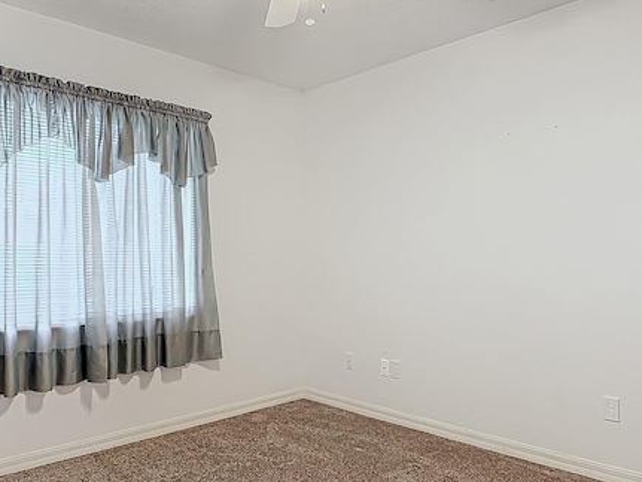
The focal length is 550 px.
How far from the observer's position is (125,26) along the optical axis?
10.2 ft

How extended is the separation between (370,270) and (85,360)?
1907mm

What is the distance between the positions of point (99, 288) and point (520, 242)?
235 cm

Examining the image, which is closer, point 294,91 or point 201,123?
point 201,123

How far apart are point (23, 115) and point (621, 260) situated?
3064mm

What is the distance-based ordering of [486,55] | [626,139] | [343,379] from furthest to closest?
[343,379] > [486,55] > [626,139]

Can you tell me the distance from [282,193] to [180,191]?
3.07 feet

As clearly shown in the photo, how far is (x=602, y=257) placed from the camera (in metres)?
2.76

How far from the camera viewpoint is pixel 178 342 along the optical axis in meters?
3.41

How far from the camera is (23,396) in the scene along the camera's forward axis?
2.82m

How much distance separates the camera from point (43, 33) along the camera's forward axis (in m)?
2.97

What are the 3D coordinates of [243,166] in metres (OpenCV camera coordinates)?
(-0.55, -0.53, 3.94)

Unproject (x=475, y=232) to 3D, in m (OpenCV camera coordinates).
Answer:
(0.91, -0.05, 3.28)

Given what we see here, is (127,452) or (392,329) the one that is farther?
(392,329)

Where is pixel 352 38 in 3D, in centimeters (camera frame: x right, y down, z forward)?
(18, -120, 332)

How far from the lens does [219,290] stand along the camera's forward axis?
3760 mm

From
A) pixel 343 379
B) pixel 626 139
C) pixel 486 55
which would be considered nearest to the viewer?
pixel 626 139

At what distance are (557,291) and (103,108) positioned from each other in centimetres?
269

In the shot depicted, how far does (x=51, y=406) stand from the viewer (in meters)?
2.92

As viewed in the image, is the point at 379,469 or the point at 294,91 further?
the point at 294,91

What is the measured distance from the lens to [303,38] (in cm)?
331

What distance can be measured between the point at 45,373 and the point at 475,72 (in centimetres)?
292

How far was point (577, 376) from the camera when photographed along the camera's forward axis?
2834mm
